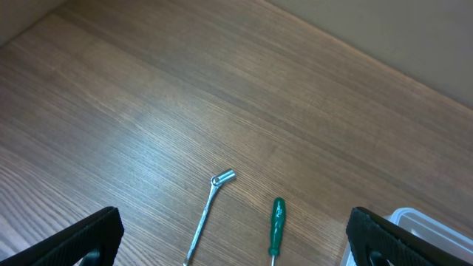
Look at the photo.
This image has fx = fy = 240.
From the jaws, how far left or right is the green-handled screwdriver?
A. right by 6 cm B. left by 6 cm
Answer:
A
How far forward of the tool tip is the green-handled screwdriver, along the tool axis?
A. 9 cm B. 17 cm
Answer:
B
